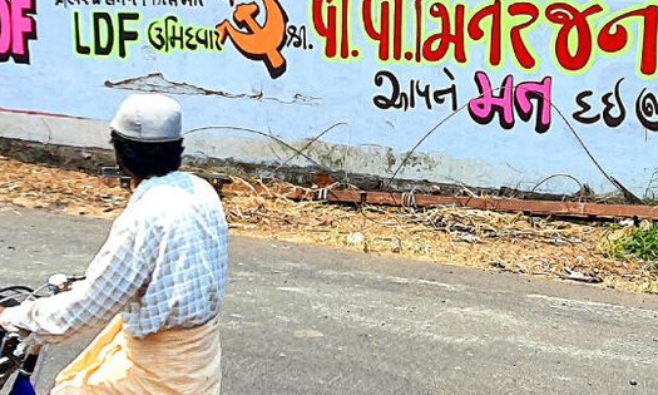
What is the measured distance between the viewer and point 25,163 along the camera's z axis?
11.3m

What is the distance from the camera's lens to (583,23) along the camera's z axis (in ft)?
31.0

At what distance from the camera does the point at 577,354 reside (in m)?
5.93

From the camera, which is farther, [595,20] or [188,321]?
[595,20]

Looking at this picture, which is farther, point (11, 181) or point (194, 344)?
point (11, 181)

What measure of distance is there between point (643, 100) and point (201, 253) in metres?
7.43

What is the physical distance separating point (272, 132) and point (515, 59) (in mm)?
2702

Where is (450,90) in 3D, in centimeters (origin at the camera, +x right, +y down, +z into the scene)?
(124, -109, 993)

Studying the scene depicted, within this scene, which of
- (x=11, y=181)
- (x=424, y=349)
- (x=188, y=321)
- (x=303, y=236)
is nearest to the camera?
(x=188, y=321)

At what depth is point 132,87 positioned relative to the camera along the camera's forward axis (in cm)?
1112

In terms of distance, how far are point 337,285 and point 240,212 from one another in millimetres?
2486

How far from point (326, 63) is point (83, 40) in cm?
297

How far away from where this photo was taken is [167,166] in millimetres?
2918

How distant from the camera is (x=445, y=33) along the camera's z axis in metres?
9.86

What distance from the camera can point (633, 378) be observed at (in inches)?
219

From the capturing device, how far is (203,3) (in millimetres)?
10668

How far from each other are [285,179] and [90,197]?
2.02 m

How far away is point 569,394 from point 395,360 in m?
1.00

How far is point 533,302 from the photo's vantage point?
7.05 metres

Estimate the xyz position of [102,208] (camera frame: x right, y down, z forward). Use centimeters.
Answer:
(-222, 11, 958)

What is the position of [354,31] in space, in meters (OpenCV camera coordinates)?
(0.26, -1.72, 10.14)

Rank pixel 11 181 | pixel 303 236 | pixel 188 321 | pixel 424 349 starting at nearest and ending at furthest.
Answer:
pixel 188 321, pixel 424 349, pixel 303 236, pixel 11 181

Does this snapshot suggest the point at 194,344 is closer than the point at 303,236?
Yes
